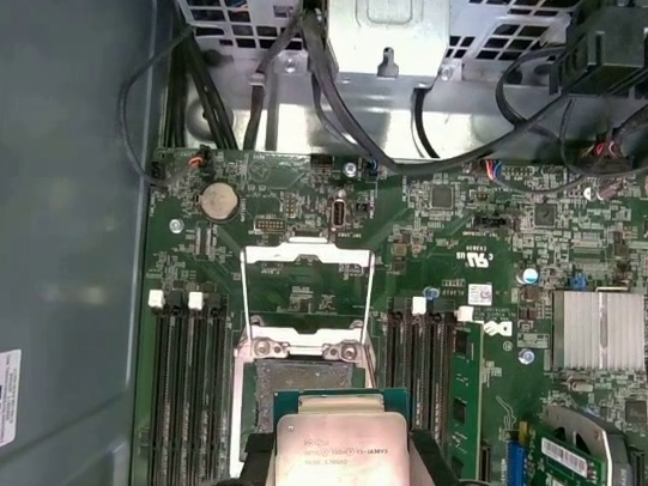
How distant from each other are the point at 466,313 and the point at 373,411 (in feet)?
0.345

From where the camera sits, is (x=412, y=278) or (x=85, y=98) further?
(x=412, y=278)

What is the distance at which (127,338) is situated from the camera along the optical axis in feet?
0.803

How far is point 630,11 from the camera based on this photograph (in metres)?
0.200

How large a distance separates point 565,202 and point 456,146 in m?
0.069

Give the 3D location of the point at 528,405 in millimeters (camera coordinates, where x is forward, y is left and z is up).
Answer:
(256, -111, -88)

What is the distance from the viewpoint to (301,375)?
25.0 centimetres

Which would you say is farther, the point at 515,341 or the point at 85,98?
the point at 515,341

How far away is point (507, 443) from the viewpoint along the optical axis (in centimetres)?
25.3

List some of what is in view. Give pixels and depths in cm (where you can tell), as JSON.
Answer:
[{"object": "cover", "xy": [306, 250]}, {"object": "cpu", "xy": [335, 468], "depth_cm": 14.8}]

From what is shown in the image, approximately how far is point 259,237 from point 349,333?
0.234ft

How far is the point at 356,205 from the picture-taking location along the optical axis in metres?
0.263

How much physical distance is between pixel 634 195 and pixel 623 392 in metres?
0.110

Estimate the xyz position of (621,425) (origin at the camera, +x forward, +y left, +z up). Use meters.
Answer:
(0.256, -0.162, -0.099)

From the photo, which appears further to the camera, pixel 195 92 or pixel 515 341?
pixel 195 92

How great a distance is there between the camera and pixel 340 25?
19.0 centimetres

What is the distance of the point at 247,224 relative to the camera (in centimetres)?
26.3

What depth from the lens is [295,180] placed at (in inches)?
10.48
